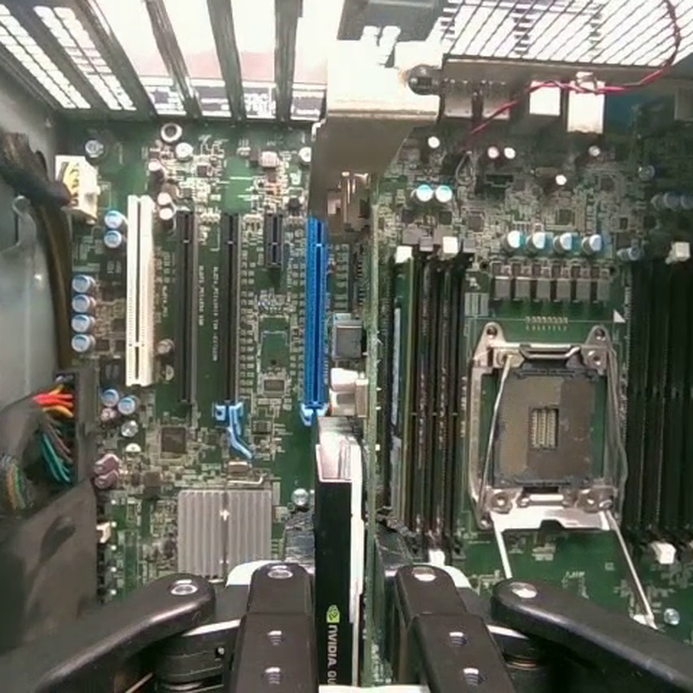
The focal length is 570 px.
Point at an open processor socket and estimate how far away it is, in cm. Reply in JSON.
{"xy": [546, 419], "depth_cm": 28.4}
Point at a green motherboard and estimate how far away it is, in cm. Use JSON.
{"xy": [264, 361], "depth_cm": 27.5}
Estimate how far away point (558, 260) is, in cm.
28.2
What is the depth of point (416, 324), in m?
0.276
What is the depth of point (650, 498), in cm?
28.3
